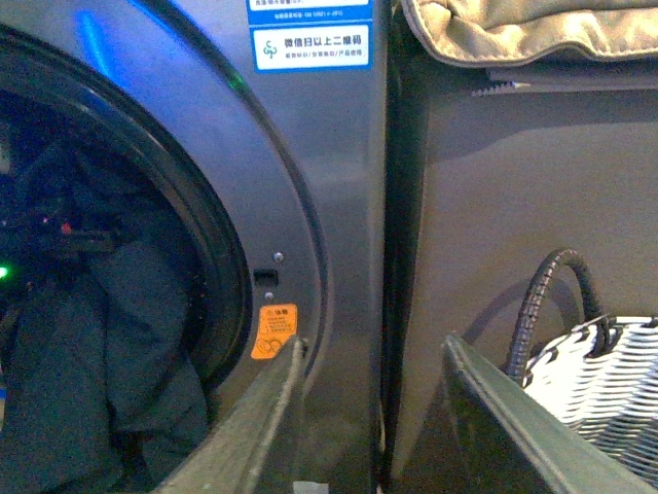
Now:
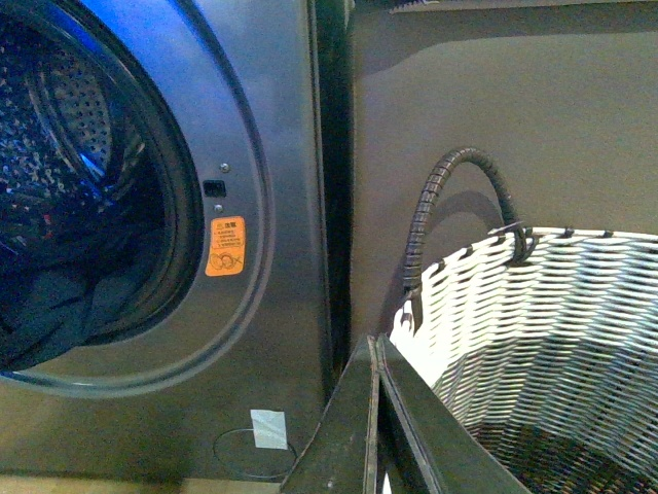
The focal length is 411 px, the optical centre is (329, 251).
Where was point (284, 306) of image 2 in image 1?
[335, 388]
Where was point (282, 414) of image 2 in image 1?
[326, 485]
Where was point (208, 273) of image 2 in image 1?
[254, 356]
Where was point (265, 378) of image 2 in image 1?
[310, 453]
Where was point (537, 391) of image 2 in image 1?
hidden
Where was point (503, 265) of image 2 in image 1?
[582, 356]
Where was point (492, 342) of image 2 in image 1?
hidden
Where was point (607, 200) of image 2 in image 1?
out of view
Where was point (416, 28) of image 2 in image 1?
[501, 113]
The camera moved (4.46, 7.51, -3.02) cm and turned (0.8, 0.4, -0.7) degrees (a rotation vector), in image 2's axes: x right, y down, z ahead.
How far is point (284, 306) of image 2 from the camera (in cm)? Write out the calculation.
Same point in image 1: (335, 388)
Lens distortion: small
Corrected for the turn = (335, 388) rotated by (-0.8, -0.4, 0.7) degrees = (330, 394)
Shift in y = 394 − 306 = 88 px
Pixels from centre = 394 − 251 = 143 px
Depth = (focal length × move down − pixels from centre × move ahead) ÷ shift = (411 × 7.51 − 143 × (-3.02)) ÷ 88 = (3086.61 − (-431.86)) ÷ 88 = 3518.47 ÷ 88 = 40.0 cm
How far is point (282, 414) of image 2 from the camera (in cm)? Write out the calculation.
Same point in image 1: (326, 485)
Lens distortion: small
Corrected for the turn = (326, 485) rotated by (-0.8, -0.4, 0.7) degrees = (320, 493)
Shift in y = 493 − 414 = 79 px
Pixels from centre = 493 − 251 = 242 px
Depth = (focal length × move down − pixels from centre × move ahead) ÷ shift = (411 × 7.51 − 242 × (-3.02)) ÷ 79 = (3086.61 − (-730.84)) ÷ 79 = 3817.45 ÷ 79 = 48.3 cm
